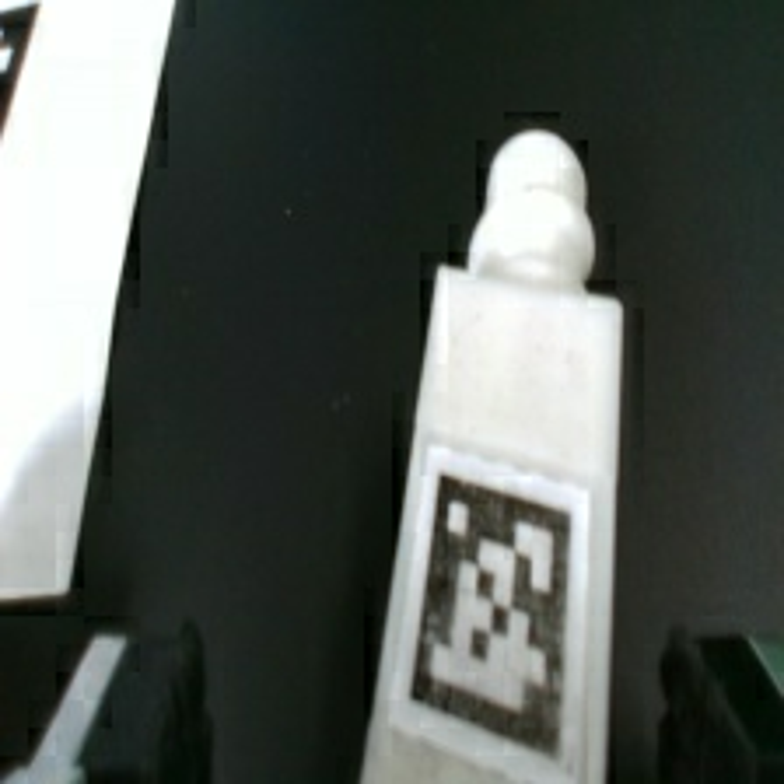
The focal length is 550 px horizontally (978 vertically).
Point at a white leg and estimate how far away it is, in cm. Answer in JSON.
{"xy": [519, 421], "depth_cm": 8.8}
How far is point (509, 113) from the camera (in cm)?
15.5
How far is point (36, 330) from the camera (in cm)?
14.8
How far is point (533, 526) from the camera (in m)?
0.081
